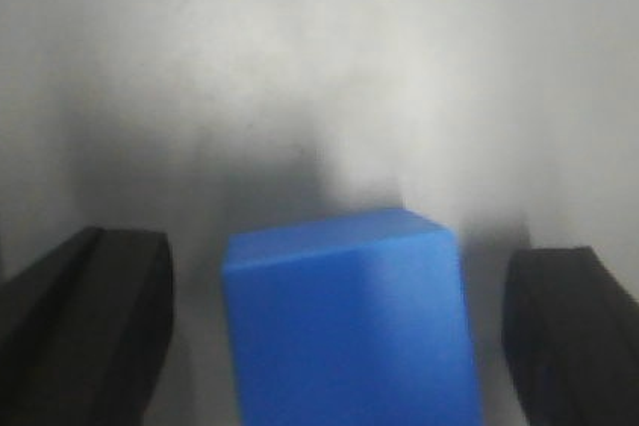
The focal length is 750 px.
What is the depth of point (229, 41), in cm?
13.9
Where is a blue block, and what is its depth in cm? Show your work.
Position in the image: (358, 379)
Endpoints: (236, 372), (470, 337)
Size in pixels = √((470 − 236)² + (372 − 337)²) = 237 px
Physical size ≈ 3.5 cm
Distance = focal length × physical size / size in pixels = 750 × 3.5 / 237 = 11.1 cm
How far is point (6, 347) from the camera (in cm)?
7.9
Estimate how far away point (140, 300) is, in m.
0.099
